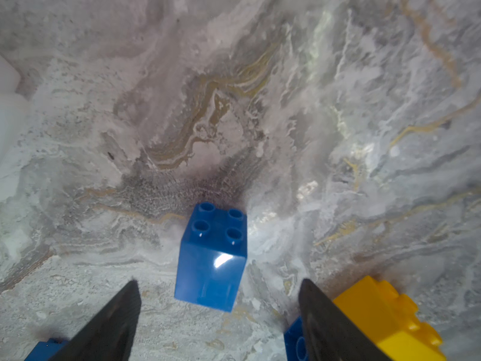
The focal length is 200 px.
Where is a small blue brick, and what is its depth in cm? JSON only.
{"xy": [213, 245], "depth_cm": 9.4}
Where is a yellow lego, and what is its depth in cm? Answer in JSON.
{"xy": [381, 312], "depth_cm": 10.8}
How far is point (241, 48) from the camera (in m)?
0.089
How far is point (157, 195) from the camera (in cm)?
12.3
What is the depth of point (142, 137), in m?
0.110
